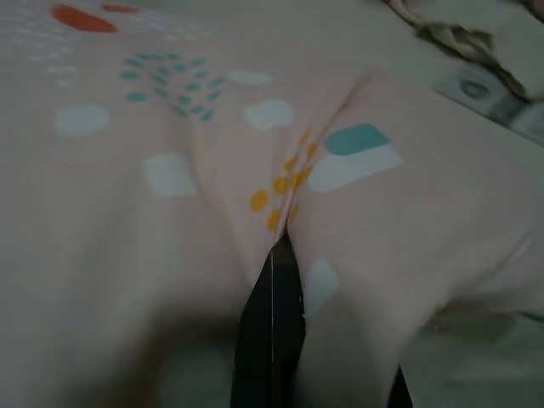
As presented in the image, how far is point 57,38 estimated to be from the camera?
5.48 inches

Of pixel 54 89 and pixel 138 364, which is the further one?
pixel 54 89

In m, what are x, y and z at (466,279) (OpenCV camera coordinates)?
(0.042, 0.017, 0.075)

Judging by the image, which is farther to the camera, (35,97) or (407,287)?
(35,97)

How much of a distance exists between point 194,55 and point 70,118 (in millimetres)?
65

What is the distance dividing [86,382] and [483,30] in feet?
2.550

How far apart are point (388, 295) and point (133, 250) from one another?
5.9 cm

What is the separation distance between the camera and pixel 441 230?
0.080 metres

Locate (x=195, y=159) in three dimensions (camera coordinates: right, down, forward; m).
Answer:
(-0.024, -0.013, 0.108)

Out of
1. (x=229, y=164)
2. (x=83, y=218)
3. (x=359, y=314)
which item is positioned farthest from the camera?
(x=229, y=164)

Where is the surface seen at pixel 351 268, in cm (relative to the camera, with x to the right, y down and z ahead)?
(1.6, 1.4, 7.1)

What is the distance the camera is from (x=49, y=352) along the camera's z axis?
7.1cm

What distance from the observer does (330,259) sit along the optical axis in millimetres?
74

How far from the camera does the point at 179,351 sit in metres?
0.078

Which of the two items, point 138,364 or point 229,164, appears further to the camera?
point 229,164

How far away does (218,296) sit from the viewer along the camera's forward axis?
8.2 cm

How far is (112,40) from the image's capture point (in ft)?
0.485

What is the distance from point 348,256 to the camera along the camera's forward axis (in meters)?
0.073

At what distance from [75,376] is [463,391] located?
0.112m

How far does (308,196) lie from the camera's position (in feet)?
0.303

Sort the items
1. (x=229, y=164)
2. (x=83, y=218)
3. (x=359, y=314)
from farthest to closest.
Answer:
1. (x=229, y=164)
2. (x=83, y=218)
3. (x=359, y=314)

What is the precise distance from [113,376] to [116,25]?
155 mm
